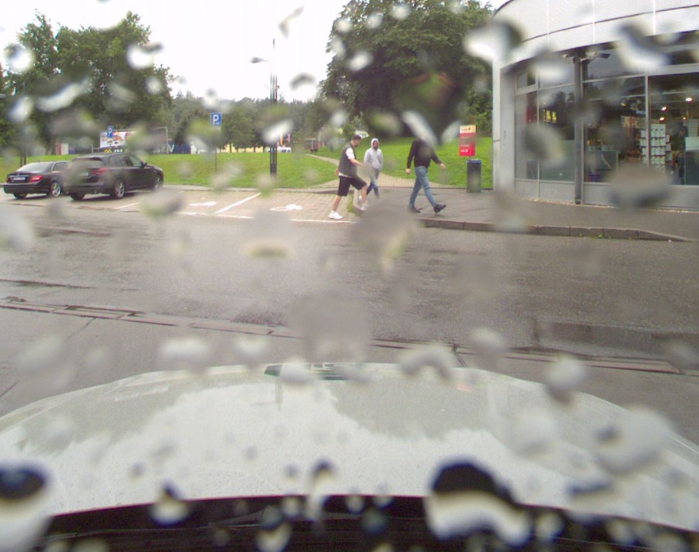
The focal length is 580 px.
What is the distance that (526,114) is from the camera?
16.7 m

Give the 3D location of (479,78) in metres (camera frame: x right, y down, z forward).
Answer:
(9.41, -14.10, 41.04)

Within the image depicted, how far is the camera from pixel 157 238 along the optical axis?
33.7ft

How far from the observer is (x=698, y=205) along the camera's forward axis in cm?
1255

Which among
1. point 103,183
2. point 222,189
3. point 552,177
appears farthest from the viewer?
point 222,189

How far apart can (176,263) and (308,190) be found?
1246cm

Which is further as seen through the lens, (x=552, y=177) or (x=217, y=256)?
(x=552, y=177)

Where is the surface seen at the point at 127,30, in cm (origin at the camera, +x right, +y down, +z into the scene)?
(-2077, -2211, 4892)

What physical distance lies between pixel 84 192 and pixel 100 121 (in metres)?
44.5

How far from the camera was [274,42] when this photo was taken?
21793mm

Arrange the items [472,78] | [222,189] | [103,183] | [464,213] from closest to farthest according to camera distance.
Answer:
[464,213] → [103,183] → [222,189] → [472,78]

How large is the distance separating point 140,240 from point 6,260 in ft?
7.65

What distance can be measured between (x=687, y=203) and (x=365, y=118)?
41.9m

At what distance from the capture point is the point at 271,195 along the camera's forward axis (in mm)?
19458

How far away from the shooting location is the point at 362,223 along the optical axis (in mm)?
12092

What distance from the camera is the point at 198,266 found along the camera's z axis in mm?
7761

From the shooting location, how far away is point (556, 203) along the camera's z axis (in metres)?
14.2

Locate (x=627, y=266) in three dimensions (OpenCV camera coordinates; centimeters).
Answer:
(351, -18, 786)

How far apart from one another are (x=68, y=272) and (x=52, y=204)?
12.8 meters

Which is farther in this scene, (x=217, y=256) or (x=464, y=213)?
(x=464, y=213)

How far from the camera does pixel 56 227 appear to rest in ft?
38.4

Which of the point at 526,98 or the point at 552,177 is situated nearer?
the point at 552,177

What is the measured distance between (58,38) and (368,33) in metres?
30.5
